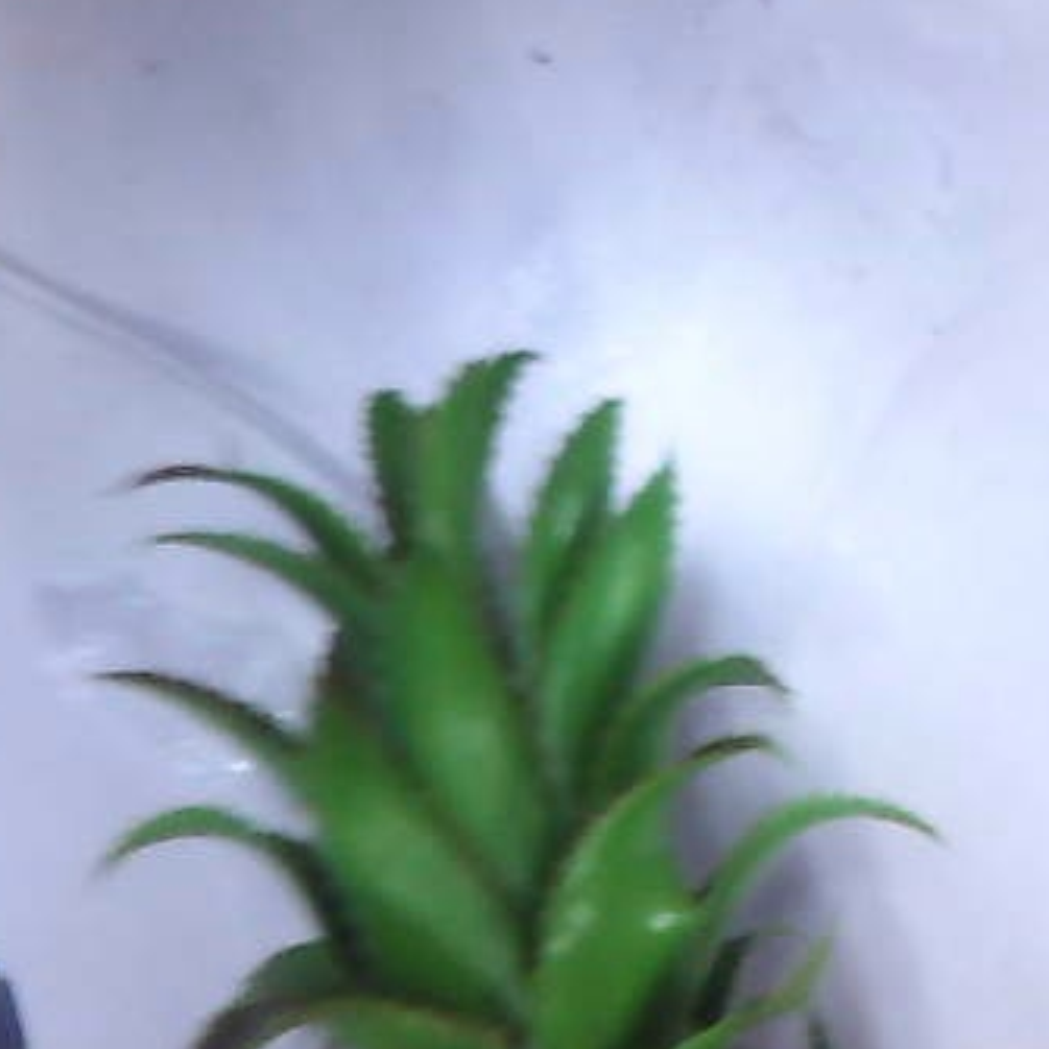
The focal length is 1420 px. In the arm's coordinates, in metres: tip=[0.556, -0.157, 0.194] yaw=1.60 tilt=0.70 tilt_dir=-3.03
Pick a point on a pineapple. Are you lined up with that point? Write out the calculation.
Pineapple: pixel (515, 959)
Spot straight below the gripper: (650, 849)
Error right in the picture ≈ -0.015 m
Error up in the picture ≈ -0.013 m
Picture right, in the arm's axes = (cos(yaw), sin(yaw)) = (cos(1.60), sin(1.60)) = (-0.029, 1.000)
Picture up, in the arm's axes = (-sin(yaw), cos(yaw)) = (-1.000, -0.029)
Move = error right * picture right + error up * picture up = -0.015 * (-0.029, 1.000) + (-0.013) * (-1.000, -0.029) = (0.013, -0.015) m
Goal = tip + move = (0.556, -0.157) + (0.013, -0.015) = (0.569, -0.172) m
Length of the move = sqrt(0.013^2 + (-0.015)^2) = 0.01985 m
Lined up (within 0.02 m)? 0.01985 < 0.02, so yes
